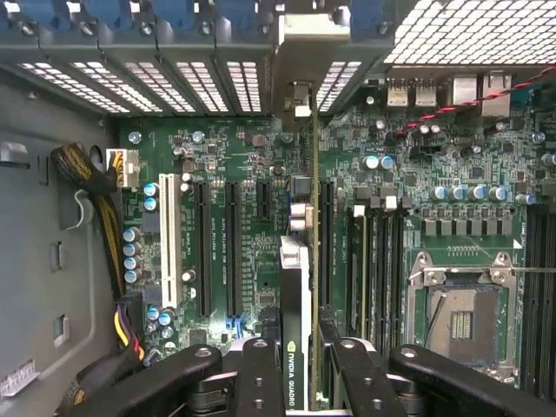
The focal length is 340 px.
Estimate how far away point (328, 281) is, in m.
0.23
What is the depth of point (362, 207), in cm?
21.1
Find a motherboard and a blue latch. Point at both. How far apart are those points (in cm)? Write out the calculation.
Motherboard: at (421, 206), depth ~ 23.1 cm
Blue latch: at (50, 13), depth ~ 10.8 cm
Difference across the image ~ 18.0 cm
Depth difference = 23.1 - 10.8 = 12.3 cm
Distance = sqrt(difference across the image**2 + depth difference**2) = sqrt(18.0**2 + 12.3**2) = 21.8 cm
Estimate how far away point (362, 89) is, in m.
0.21
